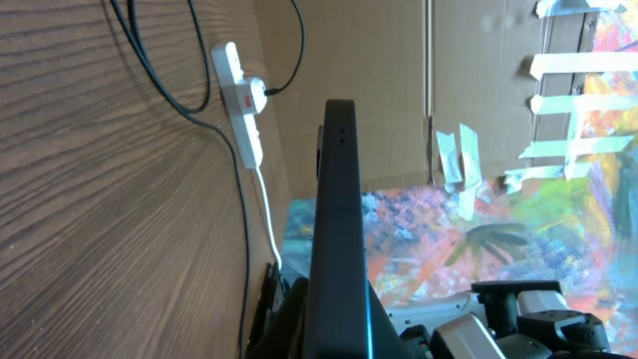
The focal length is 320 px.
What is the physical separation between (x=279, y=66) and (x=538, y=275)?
1.191 metres

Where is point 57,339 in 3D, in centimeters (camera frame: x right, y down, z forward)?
(-14.8, 9.0, 18.0)

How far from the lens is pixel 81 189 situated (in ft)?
0.686

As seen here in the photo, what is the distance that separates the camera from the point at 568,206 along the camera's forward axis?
108.4 centimetres

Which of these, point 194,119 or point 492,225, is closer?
point 194,119

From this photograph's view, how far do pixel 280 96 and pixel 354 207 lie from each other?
0.868 meters

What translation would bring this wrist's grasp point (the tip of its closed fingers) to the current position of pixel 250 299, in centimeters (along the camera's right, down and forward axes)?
(-10.9, 15.7, 42.0)

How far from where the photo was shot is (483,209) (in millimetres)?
1088

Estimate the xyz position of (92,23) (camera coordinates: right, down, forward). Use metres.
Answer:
(-0.168, -0.115, 0.236)

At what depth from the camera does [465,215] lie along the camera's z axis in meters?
1.097

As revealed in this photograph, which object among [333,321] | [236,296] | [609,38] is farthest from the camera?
[609,38]

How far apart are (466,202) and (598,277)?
64.9cm

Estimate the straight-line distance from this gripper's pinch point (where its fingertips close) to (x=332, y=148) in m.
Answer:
0.045

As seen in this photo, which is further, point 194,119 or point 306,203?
point 306,203

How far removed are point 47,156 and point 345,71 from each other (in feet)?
2.587

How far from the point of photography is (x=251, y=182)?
60.4cm

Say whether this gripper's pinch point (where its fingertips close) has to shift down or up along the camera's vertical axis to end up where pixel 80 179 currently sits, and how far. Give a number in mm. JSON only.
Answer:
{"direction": "up", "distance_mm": 34}

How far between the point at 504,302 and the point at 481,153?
622mm

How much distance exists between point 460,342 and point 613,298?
5.096ft

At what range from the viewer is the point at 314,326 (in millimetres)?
64

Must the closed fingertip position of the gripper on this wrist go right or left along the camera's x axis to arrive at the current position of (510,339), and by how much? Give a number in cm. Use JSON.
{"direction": "right", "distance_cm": 16.2}

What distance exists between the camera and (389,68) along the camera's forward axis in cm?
88.5

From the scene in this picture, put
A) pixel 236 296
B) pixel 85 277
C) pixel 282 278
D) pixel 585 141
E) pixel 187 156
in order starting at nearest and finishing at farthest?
pixel 85 277 → pixel 187 156 → pixel 236 296 → pixel 282 278 → pixel 585 141

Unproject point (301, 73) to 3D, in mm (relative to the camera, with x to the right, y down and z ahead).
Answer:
(-50, -292, 888)

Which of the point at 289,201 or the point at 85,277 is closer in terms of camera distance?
the point at 85,277

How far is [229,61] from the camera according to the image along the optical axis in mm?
475

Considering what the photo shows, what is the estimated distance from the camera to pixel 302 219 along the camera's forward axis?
1093mm
